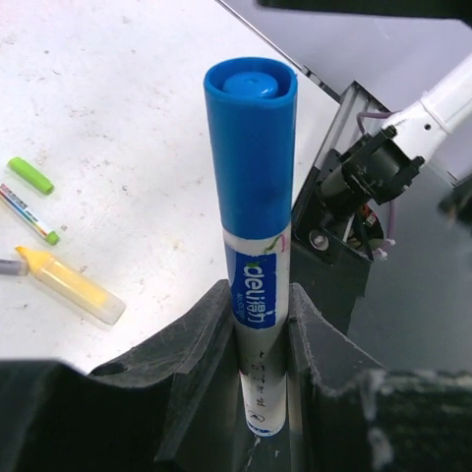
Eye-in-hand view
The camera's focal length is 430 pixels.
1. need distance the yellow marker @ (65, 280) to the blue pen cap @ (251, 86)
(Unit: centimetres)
35.3 centimeters
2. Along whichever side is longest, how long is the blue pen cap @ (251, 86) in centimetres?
3.2 centimeters
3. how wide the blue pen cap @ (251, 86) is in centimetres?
1.4 centimeters
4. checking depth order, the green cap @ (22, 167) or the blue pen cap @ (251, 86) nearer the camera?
the blue pen cap
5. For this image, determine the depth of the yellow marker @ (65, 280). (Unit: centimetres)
36.7 centimeters
